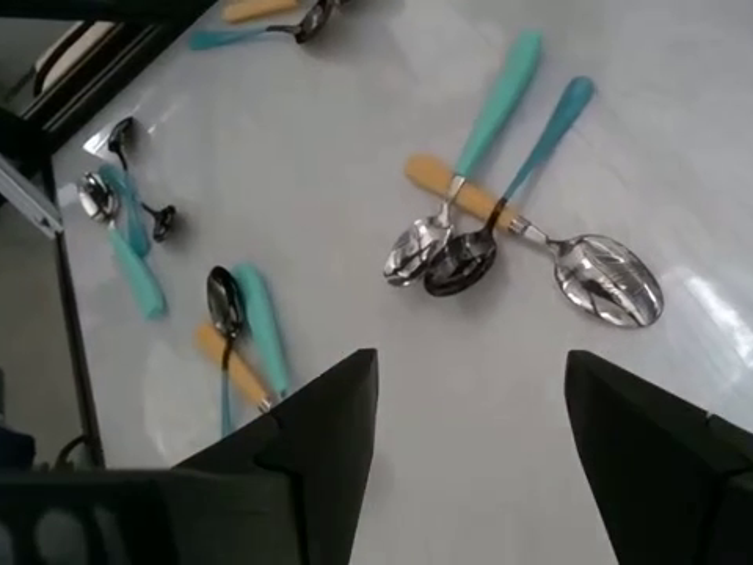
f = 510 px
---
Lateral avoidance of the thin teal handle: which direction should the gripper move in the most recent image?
Right

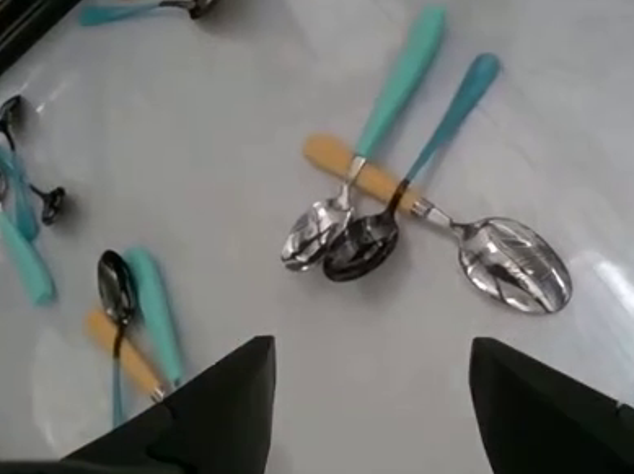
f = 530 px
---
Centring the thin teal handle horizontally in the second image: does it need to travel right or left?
Right

